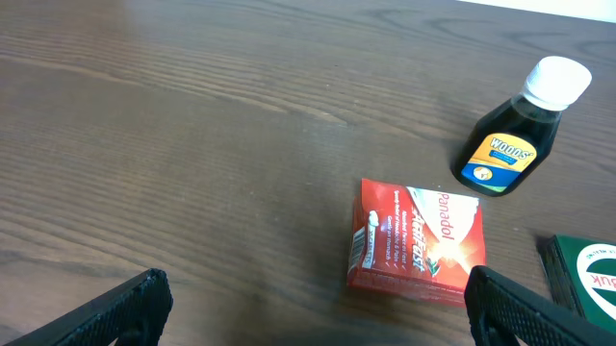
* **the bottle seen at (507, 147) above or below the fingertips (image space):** Above.
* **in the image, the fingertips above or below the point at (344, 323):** Above.
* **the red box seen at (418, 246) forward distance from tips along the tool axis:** 84 millimetres.
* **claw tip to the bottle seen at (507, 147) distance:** 197 millimetres.
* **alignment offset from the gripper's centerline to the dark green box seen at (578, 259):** 179 millimetres right, 68 millimetres down.
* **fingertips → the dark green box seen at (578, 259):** 211 millimetres.
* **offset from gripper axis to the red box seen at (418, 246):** 68 millimetres right, 54 millimetres down.
